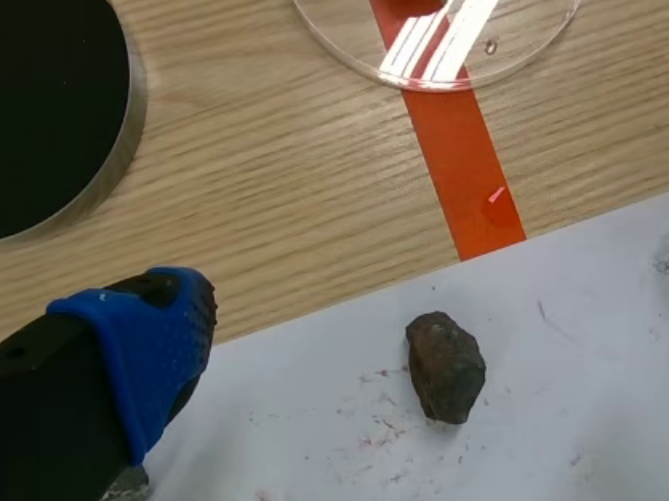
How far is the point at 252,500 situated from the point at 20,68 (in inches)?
5.46

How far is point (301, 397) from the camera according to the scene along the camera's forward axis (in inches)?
6.89

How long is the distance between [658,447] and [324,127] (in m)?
0.132

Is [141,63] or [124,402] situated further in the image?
[141,63]

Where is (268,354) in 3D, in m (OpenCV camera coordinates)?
(-0.018, 0.029, 0.177)

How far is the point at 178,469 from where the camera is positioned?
174 mm

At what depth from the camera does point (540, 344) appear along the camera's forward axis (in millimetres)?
172

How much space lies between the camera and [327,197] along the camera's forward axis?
18.3 cm

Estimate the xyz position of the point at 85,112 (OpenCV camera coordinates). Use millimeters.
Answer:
(-69, -38, 187)

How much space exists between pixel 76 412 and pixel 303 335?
3.81 inches

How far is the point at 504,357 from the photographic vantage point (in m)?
0.172

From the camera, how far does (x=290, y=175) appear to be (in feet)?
0.606

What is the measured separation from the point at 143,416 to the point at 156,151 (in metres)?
0.108

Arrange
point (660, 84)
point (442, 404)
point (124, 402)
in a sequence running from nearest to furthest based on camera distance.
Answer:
point (124, 402), point (442, 404), point (660, 84)

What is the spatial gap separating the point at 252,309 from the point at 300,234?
2.5cm

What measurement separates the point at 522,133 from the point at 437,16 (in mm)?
43

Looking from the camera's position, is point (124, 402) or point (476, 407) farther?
point (476, 407)

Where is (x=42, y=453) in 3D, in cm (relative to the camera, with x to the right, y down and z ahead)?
(-3.5, 2.5, 7.8)

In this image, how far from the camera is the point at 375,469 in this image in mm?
171

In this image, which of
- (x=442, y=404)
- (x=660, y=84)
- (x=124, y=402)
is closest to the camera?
(x=124, y=402)

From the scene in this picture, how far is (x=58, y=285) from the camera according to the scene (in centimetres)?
18.5

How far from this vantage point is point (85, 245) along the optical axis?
0.186 meters

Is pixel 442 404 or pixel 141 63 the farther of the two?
pixel 141 63
